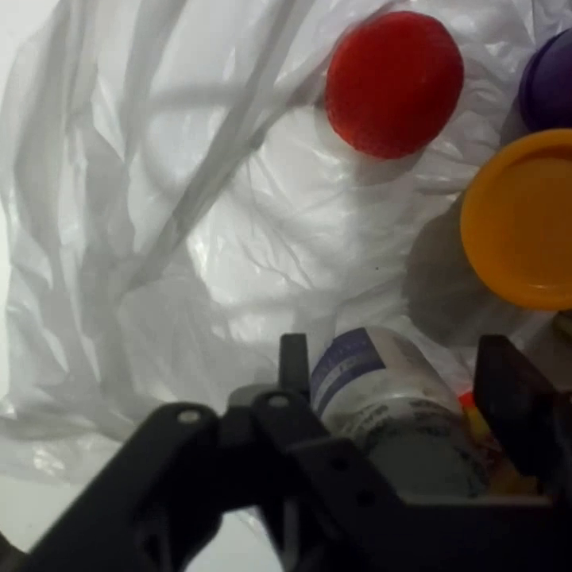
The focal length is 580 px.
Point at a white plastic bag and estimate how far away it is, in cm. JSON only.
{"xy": [213, 233], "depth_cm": 21.6}
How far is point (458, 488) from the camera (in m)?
0.146
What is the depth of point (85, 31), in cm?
16.0
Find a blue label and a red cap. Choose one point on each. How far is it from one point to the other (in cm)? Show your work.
Blue label: pixel (351, 358), depth ≈ 19.1 cm
Red cap: pixel (393, 88), depth ≈ 17.7 cm
Difference across the image ≈ 8.4 cm
Depth difference = 19.1 - 17.7 = 1.4 cm
Total distance = √(difference across the image² + depth difference²) = √(8.4² + 1.4²) = 8.5 cm
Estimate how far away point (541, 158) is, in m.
0.161
